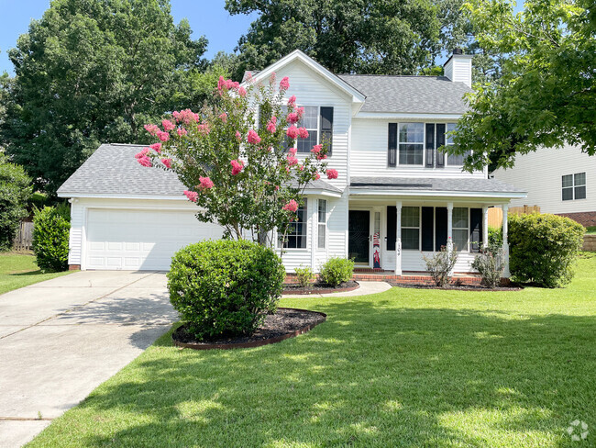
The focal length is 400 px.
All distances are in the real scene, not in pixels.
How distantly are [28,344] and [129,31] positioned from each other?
83.6 feet

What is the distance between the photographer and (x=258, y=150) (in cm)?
693

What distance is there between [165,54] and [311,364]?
2487cm

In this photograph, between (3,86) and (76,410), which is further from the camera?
(3,86)

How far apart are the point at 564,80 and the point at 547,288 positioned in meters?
9.15

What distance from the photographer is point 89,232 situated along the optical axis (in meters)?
14.7

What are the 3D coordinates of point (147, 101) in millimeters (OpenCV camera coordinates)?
(-9765, -7924, 25812)

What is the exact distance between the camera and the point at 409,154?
48.9 ft

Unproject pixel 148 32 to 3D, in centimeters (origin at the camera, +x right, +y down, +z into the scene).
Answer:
(-1010, -1288, 2686)

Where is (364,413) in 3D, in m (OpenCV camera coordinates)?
(0.57, 1.62, 3.42)

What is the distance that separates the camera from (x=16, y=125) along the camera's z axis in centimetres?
2836

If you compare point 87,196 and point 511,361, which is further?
point 87,196

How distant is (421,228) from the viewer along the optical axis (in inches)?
579

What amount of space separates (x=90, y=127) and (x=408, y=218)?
22.3 m

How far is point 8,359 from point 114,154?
45.4ft

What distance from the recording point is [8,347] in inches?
225

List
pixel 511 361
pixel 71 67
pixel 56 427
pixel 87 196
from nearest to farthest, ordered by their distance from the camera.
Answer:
pixel 56 427 → pixel 511 361 → pixel 87 196 → pixel 71 67

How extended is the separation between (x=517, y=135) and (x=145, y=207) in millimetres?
12539

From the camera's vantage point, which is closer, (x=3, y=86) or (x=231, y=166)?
(x=231, y=166)

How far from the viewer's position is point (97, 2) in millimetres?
26781

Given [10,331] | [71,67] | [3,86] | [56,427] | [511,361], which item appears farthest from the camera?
[3,86]

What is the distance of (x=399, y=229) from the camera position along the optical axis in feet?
44.3

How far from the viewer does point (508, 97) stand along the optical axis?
216 inches
